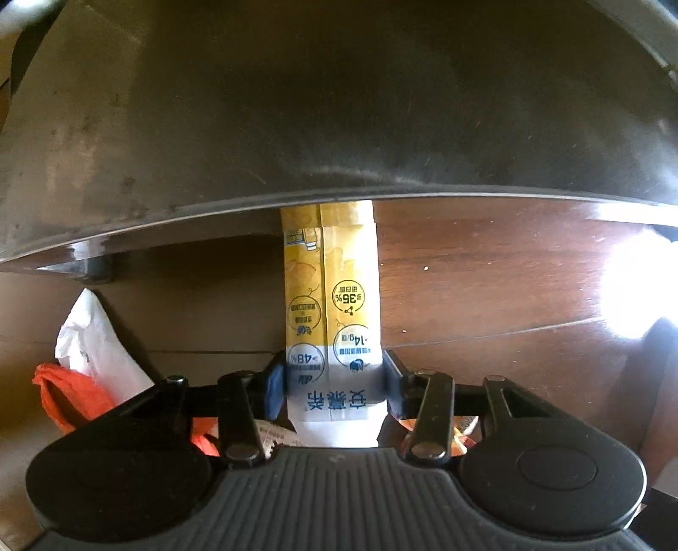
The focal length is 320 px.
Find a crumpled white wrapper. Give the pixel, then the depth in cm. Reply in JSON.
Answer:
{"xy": [91, 334], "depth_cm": 17.4}

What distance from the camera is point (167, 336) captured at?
7.33 inches

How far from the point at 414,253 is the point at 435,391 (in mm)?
111

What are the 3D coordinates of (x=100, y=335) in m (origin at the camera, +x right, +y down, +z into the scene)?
(-0.169, 0.039, 0.178)

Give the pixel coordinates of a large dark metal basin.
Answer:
(296, 106)

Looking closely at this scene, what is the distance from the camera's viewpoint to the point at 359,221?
13.2cm

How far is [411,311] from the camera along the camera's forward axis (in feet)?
0.603

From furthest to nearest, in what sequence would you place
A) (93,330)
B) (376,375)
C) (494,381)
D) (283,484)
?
(93,330) → (376,375) → (494,381) → (283,484)

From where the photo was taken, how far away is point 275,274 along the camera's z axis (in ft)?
0.614

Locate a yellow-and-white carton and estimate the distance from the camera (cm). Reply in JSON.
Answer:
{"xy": [331, 305], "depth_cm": 12.6}

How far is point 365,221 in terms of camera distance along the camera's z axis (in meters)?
0.133

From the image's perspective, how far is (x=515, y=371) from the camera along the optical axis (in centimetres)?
18.3

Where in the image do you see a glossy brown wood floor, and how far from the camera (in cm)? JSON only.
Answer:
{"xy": [487, 276], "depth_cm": 18.3}

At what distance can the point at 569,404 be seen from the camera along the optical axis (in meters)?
0.182

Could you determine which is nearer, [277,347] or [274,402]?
[274,402]

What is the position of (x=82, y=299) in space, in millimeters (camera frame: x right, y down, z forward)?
(-190, 14, 179)

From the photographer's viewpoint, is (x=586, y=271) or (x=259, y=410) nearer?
(x=259, y=410)

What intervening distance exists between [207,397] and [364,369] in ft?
0.201

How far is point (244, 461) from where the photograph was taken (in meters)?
0.055

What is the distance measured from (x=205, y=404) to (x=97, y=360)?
156 millimetres

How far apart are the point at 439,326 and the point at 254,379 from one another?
0.123 m
